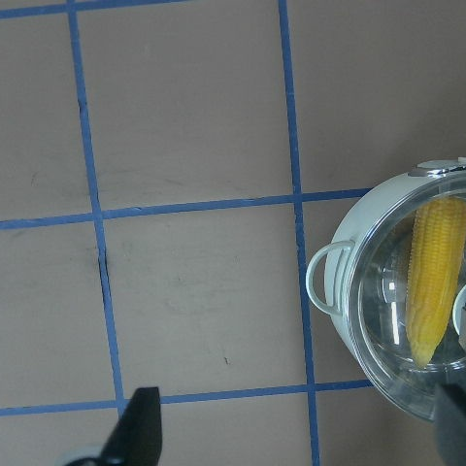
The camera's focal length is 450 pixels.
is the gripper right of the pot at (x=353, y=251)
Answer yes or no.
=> no
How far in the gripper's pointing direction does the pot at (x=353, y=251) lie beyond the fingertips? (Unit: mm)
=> 256mm
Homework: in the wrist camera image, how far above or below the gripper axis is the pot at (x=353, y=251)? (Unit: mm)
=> 15mm up
